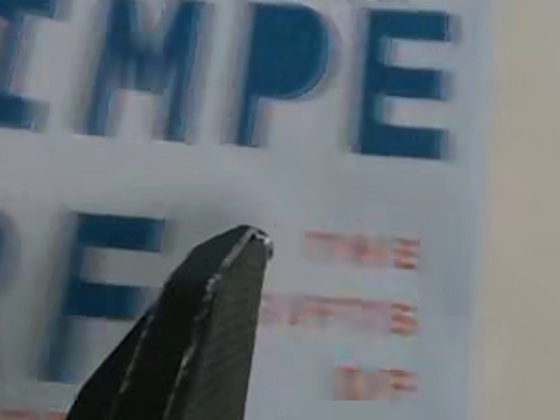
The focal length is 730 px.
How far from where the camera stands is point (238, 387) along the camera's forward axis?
0.313 feet

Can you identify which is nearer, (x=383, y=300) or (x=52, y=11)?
(x=383, y=300)

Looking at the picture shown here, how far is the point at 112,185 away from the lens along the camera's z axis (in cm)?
19.3

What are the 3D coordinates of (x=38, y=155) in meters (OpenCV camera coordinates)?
(-0.062, -0.015, 0.199)

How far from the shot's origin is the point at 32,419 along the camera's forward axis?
0.181m

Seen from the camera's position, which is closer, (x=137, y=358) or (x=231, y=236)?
(x=137, y=358)

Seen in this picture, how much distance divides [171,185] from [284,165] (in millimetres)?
30

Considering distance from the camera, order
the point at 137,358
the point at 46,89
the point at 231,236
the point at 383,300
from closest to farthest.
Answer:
the point at 137,358, the point at 231,236, the point at 383,300, the point at 46,89

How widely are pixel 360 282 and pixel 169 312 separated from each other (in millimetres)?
90

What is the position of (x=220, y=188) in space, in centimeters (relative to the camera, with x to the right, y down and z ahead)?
(-1.4, -0.5, 18.5)

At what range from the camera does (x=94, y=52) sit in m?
0.205

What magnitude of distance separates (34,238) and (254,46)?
74 millimetres

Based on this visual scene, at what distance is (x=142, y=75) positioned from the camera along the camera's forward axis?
0.200 metres

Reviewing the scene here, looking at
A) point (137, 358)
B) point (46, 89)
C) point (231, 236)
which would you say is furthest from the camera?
point (46, 89)

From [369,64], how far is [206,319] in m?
0.120

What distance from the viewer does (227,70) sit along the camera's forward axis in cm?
19.4

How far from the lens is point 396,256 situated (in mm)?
171

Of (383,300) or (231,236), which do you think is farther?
(383,300)

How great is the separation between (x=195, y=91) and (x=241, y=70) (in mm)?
13

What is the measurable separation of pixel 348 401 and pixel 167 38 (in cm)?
10.8

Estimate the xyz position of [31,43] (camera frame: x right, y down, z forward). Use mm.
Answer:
(-67, -46, 207)

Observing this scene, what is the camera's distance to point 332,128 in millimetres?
183

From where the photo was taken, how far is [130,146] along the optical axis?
19.5cm
